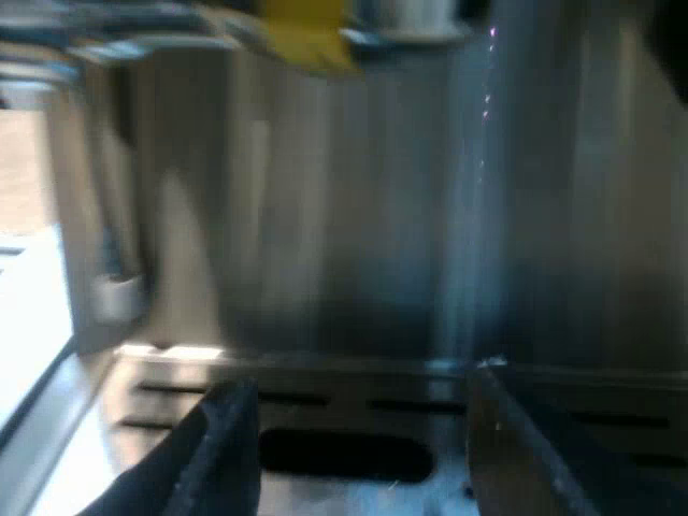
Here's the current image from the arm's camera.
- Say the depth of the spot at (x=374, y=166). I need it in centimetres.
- 19.7 cm.
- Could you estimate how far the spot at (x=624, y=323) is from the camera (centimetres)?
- 21.9 cm.
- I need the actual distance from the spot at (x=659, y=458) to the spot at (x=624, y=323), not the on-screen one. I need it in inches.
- 1.7 in.
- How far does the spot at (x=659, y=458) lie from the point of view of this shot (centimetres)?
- 20.1 cm.
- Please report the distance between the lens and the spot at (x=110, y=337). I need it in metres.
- 0.242 m.
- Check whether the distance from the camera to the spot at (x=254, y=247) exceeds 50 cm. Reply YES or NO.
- NO.
